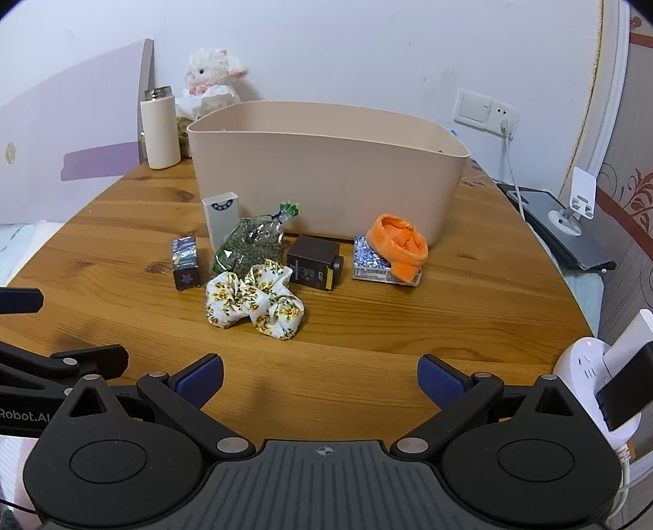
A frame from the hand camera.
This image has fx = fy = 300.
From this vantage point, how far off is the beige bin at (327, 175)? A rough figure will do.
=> About 0.27 m.
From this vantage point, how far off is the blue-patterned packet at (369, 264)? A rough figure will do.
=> About 0.28 m.
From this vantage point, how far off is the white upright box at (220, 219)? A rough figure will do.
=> About 0.28 m.
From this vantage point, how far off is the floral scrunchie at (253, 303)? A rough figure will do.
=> About 0.22 m.
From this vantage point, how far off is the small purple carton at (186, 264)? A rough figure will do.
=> About 0.25 m.
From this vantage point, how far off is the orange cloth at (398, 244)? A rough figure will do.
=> About 0.27 m.
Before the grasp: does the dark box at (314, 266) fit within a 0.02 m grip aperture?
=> Nope.
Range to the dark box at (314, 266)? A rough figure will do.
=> About 0.26 m from the camera.
